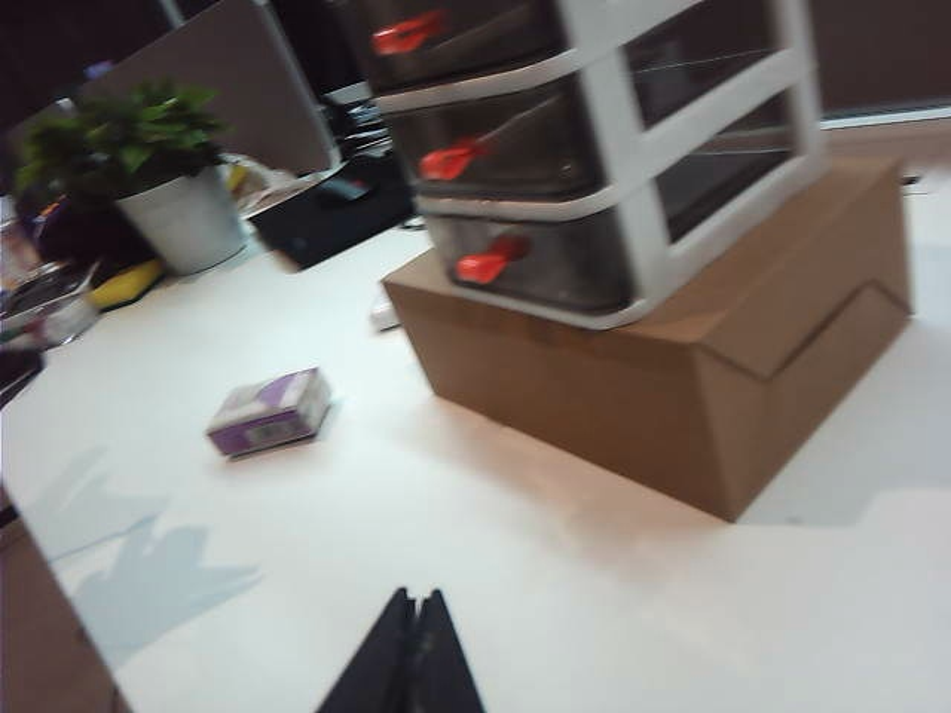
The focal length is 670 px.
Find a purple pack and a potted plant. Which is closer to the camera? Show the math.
Purple pack: pixel (271, 410), depth ≈ 46.4 cm
Potted plant: pixel (165, 178), depth ≈ 93.5 cm
Comparison: 46.4 < 93.5
Answer: purple pack
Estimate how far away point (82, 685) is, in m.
1.461
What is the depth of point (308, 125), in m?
1.296
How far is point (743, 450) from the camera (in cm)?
28.3
